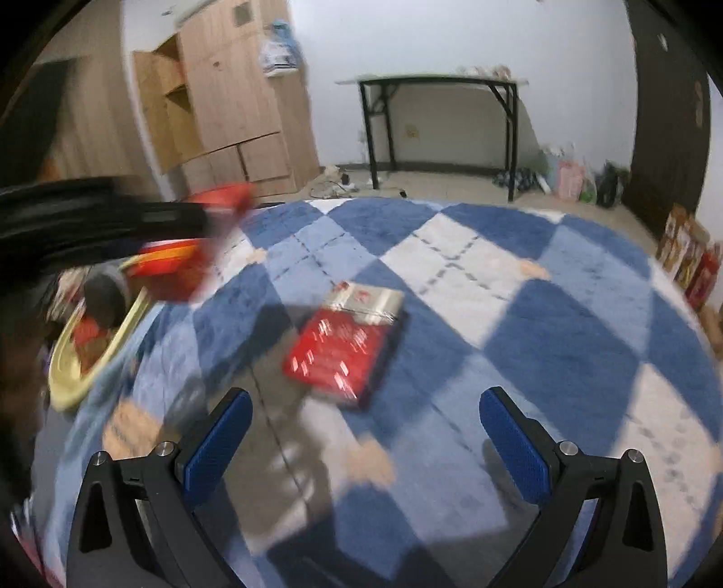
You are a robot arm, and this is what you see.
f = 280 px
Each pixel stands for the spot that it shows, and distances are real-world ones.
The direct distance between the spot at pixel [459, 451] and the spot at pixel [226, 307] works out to 0.27m.
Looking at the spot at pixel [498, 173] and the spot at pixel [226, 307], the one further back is the spot at pixel [498, 173].
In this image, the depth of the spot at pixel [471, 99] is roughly 1.33m.
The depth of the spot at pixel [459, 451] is 0.15m.
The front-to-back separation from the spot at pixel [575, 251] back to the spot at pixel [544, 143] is 1.11m.
